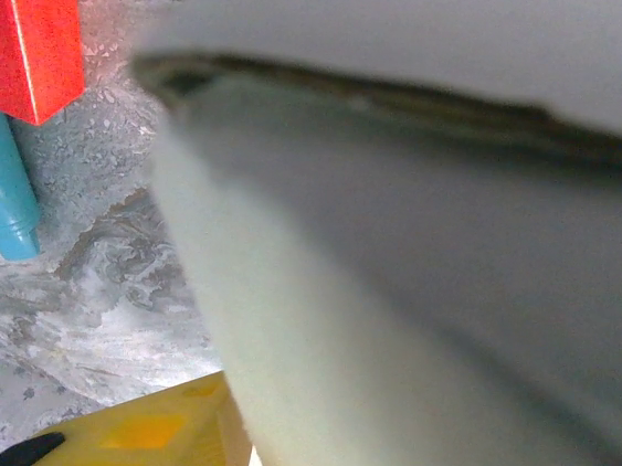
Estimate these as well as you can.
**Dragging the teal tube to the left in the image: toward the centre or away from the centre?**
away from the centre

**Were the photo reflected across its horizontal midline, where would the teal tube end up, right or left?**
left

**Trimming one side off the image so that the red block seen at (40, 38) stays in, which side goes, the left or right?**
right

**Relative to the red block seen at (40, 38), does the teal tube belong to the background or the foreground of the shot?**
the background

